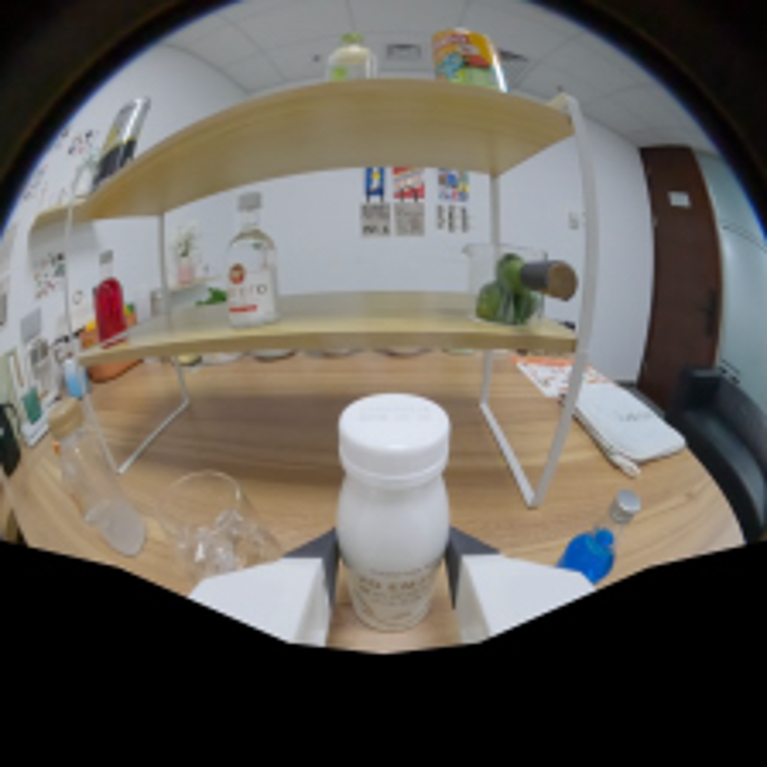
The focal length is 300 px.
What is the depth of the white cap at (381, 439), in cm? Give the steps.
True size ≈ 3.3 cm
Edges: (340, 439), (446, 439)
Size in pixels = 446 - 340 = 106 px
Depth = focal length * true size / size in pixels = 300 * 3.3 / 106 = 9.3 cm
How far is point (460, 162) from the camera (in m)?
0.25
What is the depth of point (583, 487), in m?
0.25
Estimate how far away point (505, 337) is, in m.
0.17
